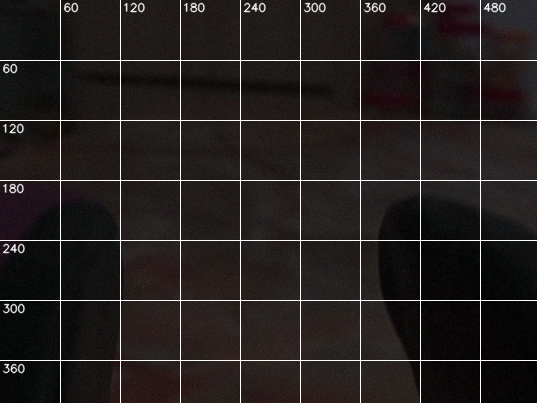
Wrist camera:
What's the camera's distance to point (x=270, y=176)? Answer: approx. 67.4 cm
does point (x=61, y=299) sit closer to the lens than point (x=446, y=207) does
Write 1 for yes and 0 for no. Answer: 1
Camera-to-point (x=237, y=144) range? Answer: approx. 80.9 cm
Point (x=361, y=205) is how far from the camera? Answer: approx. 59.3 cm
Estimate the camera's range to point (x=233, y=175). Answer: approx. 67.7 cm
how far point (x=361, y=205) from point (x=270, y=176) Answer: approx. 11.5 cm
